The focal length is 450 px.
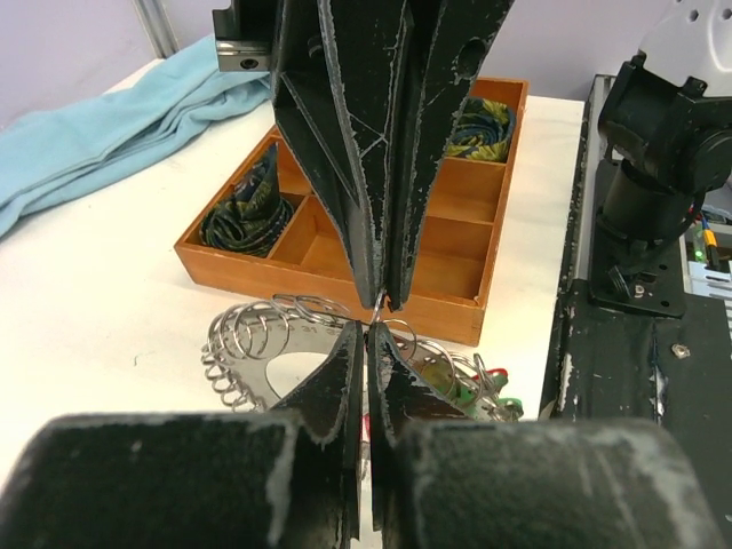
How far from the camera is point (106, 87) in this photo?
72.8 cm

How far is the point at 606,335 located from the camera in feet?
1.11

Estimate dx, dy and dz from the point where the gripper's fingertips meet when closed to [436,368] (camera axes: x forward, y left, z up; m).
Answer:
(0.167, -0.047, -0.048)

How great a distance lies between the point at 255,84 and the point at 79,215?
0.925 ft

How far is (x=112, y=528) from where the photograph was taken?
29 millimetres

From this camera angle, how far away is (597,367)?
0.32m

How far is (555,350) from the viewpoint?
1.104ft

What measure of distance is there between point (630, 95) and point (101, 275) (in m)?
0.48

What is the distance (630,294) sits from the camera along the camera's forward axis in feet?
1.15

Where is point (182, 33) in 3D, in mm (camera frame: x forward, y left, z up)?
(784, 338, 426)

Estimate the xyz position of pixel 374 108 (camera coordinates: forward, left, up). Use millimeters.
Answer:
(110, 0, 41)

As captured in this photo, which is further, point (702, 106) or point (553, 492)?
point (702, 106)

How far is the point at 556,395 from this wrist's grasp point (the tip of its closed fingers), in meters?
0.22

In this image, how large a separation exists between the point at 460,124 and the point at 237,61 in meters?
0.36

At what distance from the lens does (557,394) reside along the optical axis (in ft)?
1.03

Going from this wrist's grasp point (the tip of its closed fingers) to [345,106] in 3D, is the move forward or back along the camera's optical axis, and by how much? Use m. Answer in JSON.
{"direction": "back", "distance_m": 0.041}

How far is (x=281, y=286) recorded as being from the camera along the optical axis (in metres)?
0.36

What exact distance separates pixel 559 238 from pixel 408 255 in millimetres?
321

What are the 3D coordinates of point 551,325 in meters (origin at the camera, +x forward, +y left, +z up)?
(0.352, -0.141, -0.041)

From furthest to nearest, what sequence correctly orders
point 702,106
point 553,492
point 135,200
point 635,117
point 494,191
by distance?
point 135,200
point 494,191
point 635,117
point 702,106
point 553,492

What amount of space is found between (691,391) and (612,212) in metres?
0.16

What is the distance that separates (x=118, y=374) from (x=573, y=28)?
25.38 inches

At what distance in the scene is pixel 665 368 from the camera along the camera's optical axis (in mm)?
312

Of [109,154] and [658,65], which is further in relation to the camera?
[109,154]

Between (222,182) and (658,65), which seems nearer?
(658,65)

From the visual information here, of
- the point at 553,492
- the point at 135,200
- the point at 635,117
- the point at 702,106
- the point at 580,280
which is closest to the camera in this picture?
the point at 553,492

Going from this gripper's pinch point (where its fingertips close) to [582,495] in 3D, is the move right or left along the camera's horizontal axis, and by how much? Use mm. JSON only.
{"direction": "right", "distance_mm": 17}
